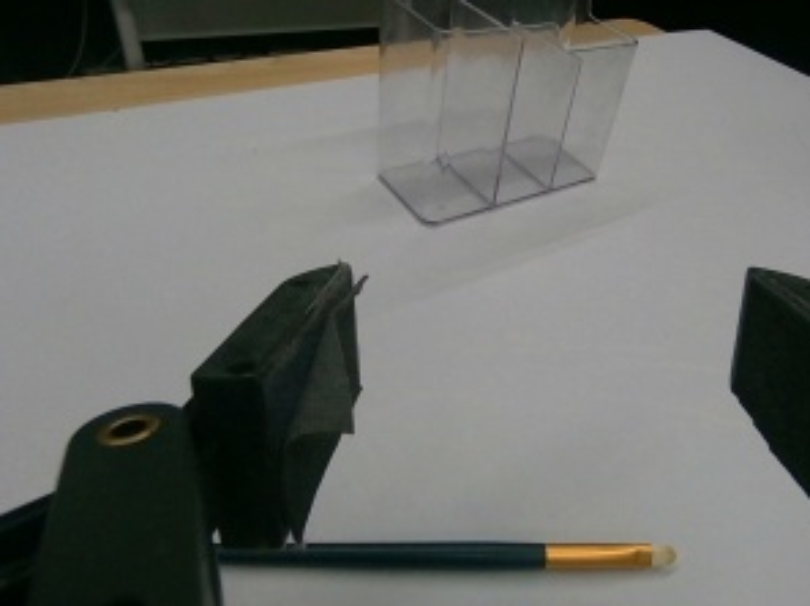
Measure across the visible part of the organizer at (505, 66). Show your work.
Actual size ≈ 13.0 cm
Opposite edges: (380, 101), (617, 101)
Size in the image = 617 - 380 = 237 px
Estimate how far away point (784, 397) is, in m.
0.086
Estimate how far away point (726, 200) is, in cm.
37.8
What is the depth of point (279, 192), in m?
0.314
